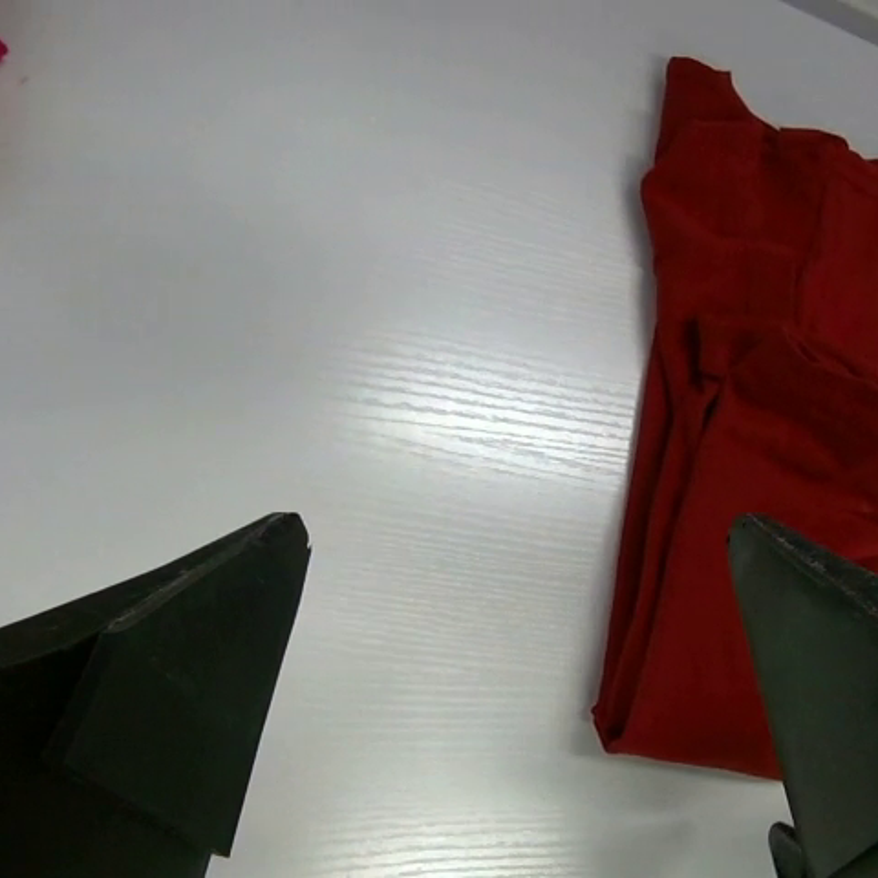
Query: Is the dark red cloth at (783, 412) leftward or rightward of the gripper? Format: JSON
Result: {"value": "right"}
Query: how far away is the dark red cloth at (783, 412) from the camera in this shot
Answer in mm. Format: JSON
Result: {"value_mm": 353}
